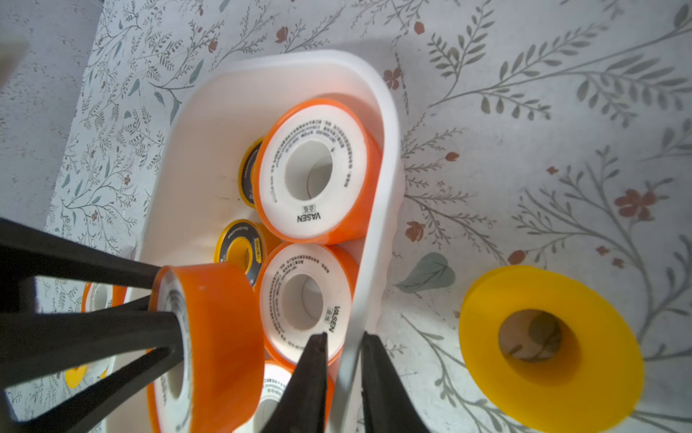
<question>You're looking through the wrist camera. How would you move to aim straight at the yellow sealing tape spool at (575, 393)? Reply in plain English.</question>
<answer>Getting the TCP in line with the yellow sealing tape spool at (575, 393) takes 8.7 cm to the right and 1.0 cm down.</answer>
<question>You're looking through the wrist camera. How would you move to aim straight at the orange spool at (315, 208)? Reply in plain English.</question>
<answer>Getting the TCP in line with the orange spool at (315, 208) takes 1.5 cm to the left and 3.4 cm up.</answer>
<question>Tell me how much farther the gripper must advance to line up with the orange spool at (315, 208). Reply in plain English.</question>
<answer>Moving straight along its axis, the tool tip reaches the level of the orange spool at (315, 208) after 4.8 cm.</answer>
